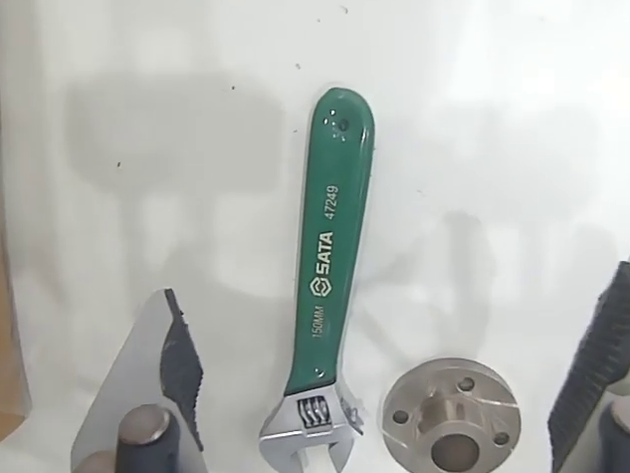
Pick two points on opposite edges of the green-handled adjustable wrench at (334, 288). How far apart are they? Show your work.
True size: about 13.7 cm
Edges: (308, 446), (365, 102)
Size in the image = sqrt((365 - 308)^2 + (446 - 102)^2) = 349 px
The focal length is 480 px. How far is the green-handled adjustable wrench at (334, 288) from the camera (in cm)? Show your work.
Depth = focal length * true size / size in the image = 480 * 13.7 / 349 = 18.8 cm
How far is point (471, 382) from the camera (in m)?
0.19
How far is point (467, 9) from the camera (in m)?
0.15
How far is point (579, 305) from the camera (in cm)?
18.2
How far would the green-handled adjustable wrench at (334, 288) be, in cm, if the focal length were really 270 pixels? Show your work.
Depth = focal length * true size / size in the image = 270 * 13.7 / 349 = 10.6 cm
